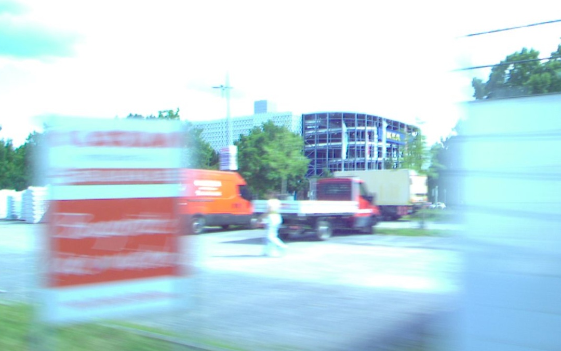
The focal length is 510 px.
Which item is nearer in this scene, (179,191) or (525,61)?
(525,61)

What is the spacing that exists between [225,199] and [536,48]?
20425 mm

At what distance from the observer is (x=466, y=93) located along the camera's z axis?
10.9 feet

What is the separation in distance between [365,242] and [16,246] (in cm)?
1055

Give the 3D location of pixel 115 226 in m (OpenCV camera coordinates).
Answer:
(-1.01, 0.31, 3.37)

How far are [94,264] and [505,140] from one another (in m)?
2.59

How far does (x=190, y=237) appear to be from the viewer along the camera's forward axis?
3.55 metres

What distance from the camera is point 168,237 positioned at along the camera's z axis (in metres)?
3.49

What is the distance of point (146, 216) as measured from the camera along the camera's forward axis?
3439 mm

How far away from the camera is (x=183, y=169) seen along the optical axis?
11.5 feet

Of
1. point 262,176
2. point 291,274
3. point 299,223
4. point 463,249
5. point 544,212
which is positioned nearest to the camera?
point 544,212

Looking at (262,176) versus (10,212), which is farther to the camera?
(262,176)

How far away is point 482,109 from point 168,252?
7.21 feet

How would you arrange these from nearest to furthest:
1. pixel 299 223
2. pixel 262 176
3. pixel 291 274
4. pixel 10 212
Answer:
pixel 291 274, pixel 299 223, pixel 10 212, pixel 262 176

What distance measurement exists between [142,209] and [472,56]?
2.41 m

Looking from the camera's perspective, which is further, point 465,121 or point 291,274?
point 291,274

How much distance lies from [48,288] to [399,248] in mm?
9852

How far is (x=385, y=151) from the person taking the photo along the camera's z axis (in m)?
66.3

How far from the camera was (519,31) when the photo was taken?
9.14ft

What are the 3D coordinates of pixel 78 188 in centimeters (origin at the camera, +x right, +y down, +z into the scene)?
(-119, 8, 328)

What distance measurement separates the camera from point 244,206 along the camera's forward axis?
77.8 feet

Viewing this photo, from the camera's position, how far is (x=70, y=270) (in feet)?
10.7

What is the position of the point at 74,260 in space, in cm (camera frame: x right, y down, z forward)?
(-121, 49, 327)
